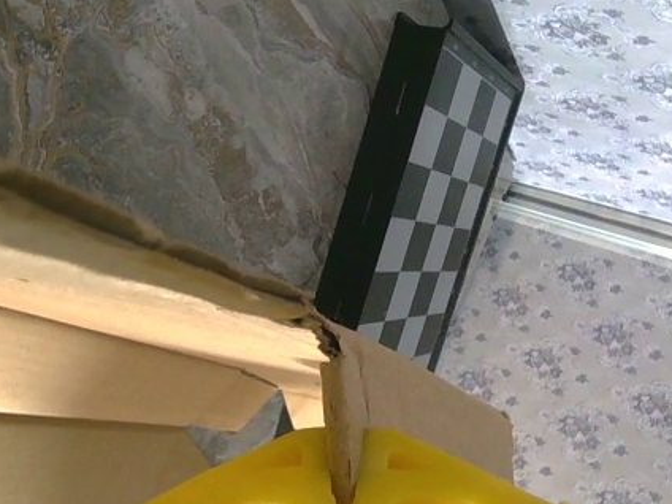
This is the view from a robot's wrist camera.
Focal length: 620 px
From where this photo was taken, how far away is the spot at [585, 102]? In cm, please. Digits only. 54.4
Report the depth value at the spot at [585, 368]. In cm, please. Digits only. 74.7
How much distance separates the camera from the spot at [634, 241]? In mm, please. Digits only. 743
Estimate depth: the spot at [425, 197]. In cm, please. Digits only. 46.4
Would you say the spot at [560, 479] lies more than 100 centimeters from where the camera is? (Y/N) N
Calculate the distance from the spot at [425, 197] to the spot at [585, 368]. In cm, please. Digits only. 40.6
